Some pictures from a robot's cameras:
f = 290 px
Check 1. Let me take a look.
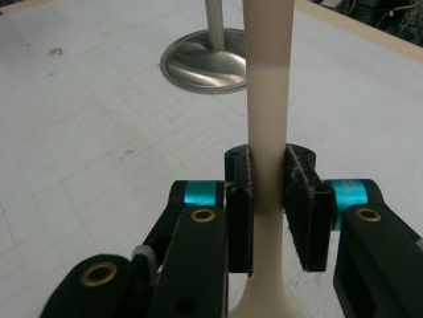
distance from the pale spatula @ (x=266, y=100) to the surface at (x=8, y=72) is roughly 427 mm
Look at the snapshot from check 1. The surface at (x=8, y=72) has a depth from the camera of 398 mm.
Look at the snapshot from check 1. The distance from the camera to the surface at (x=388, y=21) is 1402 mm.
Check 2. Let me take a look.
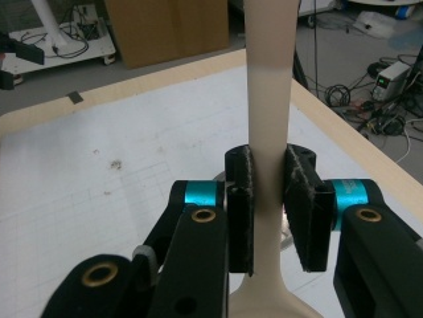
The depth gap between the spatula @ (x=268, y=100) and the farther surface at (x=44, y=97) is 1787 mm.
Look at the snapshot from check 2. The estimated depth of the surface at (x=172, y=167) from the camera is 457 mm.
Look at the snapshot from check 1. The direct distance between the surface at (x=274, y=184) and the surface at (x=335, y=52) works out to 326 mm.
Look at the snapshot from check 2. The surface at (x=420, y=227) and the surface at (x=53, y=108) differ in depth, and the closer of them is the surface at (x=420, y=227).
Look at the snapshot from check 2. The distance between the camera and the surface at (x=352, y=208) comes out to 67 mm.
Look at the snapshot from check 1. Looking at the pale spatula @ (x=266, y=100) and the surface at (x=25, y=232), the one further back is the surface at (x=25, y=232).
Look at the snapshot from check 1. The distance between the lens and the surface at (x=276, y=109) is 91 mm.
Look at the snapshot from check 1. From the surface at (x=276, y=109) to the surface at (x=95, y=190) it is 216 mm.
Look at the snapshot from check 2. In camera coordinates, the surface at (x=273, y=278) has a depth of 143 mm.
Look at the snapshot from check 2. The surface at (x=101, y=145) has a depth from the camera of 508 mm.
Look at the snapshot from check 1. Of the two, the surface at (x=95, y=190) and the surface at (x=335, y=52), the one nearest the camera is the surface at (x=95, y=190).
